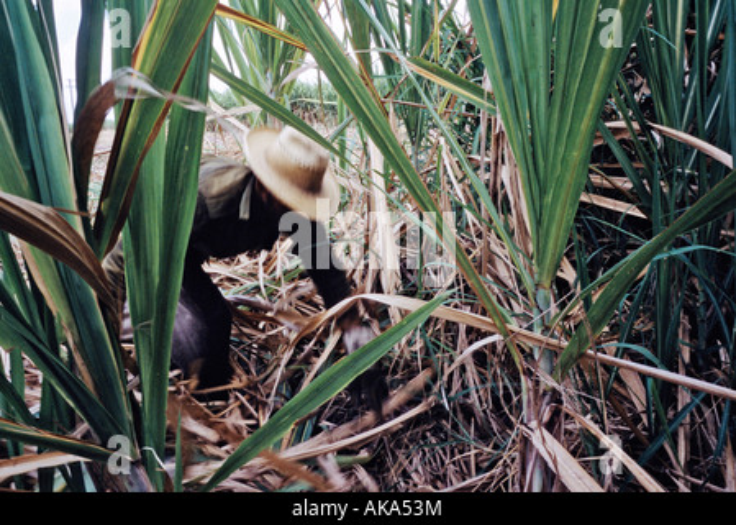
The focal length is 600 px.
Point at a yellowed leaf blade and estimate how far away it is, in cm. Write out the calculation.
Pixel: (620, 455)
Endpoints: (566, 410), (664, 491)
Apparent span = sqrt((664 - 566)^2 + (491 - 410)^2) = 127 px
Physical span: about 27.7 cm
Distance = focal length * physical span / apparent span = 600 * 27.7 / 127 = 130.9 cm
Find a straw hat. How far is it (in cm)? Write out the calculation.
Pixel: (294, 171)
Endpoints: (253, 130), (335, 210)
Apparent span = sqrt((335 - 253)^2 + (210 - 130)^2) = 115 px
Physical span: about 34.8 cm
Distance = focal length * physical span / apparent span = 600 * 34.8 / 115 = 181.6 cm
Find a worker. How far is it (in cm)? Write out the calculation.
Pixel: (254, 225)
Endpoints: (205, 386), (297, 133)
Apparent span = sqrt((297 - 205)^2 + (386 - 133)^2) = 269 px
Physical span: about 88.5 cm
Distance = focal length * physical span / apparent span = 600 * 88.5 / 269 = 197.4 cm
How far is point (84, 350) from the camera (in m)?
1.250
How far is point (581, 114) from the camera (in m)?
1.282
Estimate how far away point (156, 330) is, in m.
1.273
